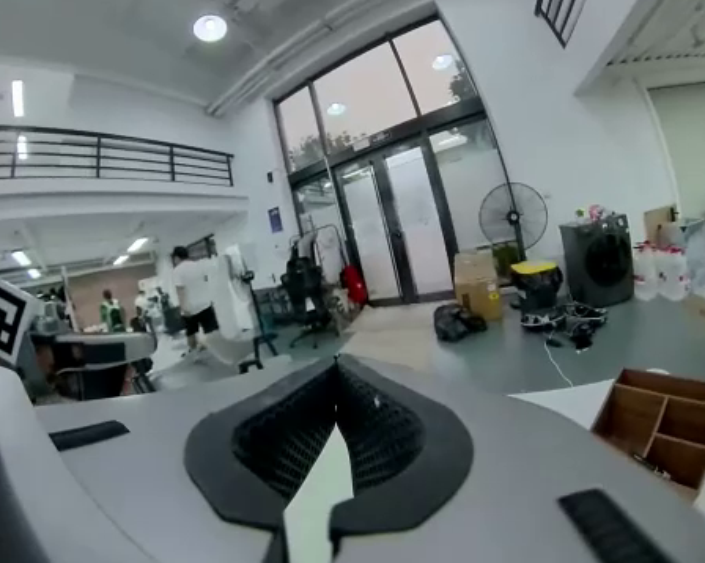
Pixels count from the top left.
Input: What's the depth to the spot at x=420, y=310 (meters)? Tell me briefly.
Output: The estimated depth of the spot at x=420, y=310 from the camera is 3.349 meters.
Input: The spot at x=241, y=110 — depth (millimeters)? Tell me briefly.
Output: The spot at x=241, y=110 sits 3985 millimeters from the camera.
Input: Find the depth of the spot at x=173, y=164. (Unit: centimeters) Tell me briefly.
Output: The camera is separated from the spot at x=173, y=164 by 320.0 centimeters.
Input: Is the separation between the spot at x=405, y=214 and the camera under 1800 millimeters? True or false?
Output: False
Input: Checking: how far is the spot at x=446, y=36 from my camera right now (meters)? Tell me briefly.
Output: From the lens, the spot at x=446, y=36 is about 2.401 meters away.
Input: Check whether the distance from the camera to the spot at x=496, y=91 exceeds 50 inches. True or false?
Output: True
